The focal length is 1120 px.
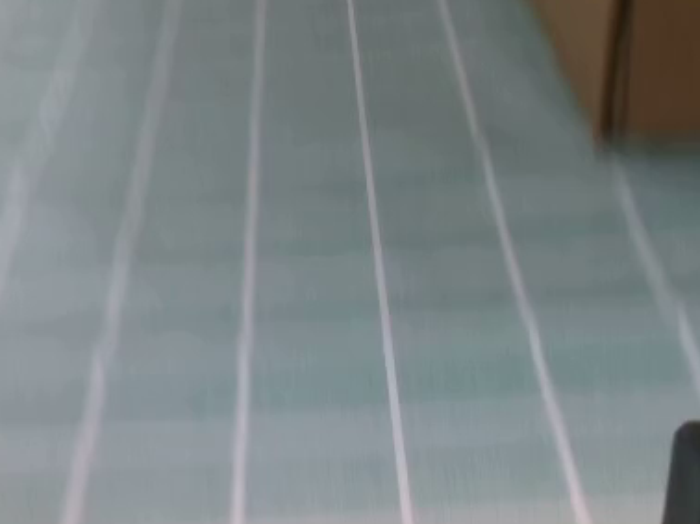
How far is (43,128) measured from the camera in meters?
0.508

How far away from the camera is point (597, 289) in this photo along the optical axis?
1.288 ft

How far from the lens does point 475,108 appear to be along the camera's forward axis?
0.504 metres

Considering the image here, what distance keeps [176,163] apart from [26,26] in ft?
0.584

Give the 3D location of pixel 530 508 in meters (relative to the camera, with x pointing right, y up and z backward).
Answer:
(0.050, -0.069, -0.316)

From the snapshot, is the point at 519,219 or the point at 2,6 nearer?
the point at 519,219

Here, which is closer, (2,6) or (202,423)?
(202,423)

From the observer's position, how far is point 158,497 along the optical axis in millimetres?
324

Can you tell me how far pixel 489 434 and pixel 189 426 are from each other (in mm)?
92

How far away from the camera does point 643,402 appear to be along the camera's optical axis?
0.348 meters

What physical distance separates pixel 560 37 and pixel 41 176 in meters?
0.237

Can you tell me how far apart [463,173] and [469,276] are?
71 millimetres

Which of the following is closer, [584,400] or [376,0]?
[584,400]

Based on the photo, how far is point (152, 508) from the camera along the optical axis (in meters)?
0.321

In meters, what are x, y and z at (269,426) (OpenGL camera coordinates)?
(-0.025, -0.051, -0.346)

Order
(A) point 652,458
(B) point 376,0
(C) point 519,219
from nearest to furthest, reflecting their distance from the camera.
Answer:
(A) point 652,458 → (C) point 519,219 → (B) point 376,0

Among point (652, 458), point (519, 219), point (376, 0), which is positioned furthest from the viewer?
point (376, 0)

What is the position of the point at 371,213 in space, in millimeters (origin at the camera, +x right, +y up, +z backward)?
(8, 19, -438)

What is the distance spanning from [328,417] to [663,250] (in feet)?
0.475

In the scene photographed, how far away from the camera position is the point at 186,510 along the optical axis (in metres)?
0.320

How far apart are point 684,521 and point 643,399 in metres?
0.245

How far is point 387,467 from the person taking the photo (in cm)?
33.0

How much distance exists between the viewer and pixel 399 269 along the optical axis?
408 mm
